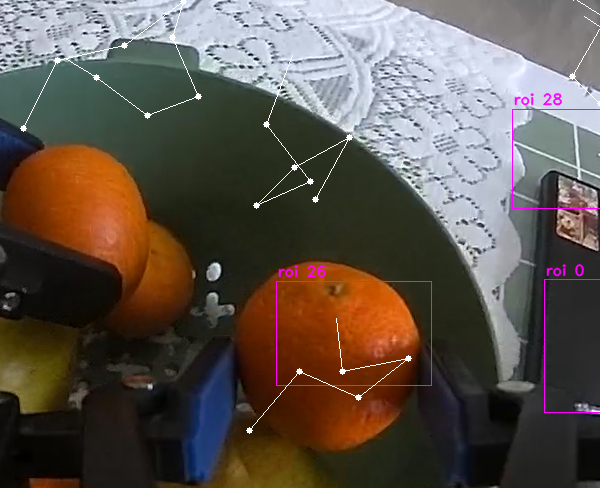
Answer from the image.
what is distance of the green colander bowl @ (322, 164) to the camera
approx. 22.7 centimeters

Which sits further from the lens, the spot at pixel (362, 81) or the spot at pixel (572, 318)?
the spot at pixel (362, 81)

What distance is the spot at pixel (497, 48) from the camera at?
approx. 46.6 centimeters

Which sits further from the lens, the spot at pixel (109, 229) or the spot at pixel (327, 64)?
the spot at pixel (327, 64)

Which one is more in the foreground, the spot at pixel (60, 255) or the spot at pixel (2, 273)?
the spot at pixel (2, 273)

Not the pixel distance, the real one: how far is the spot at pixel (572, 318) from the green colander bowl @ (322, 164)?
approx. 14.5 centimeters

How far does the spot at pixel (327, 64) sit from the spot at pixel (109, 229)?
approx. 26.6 centimeters

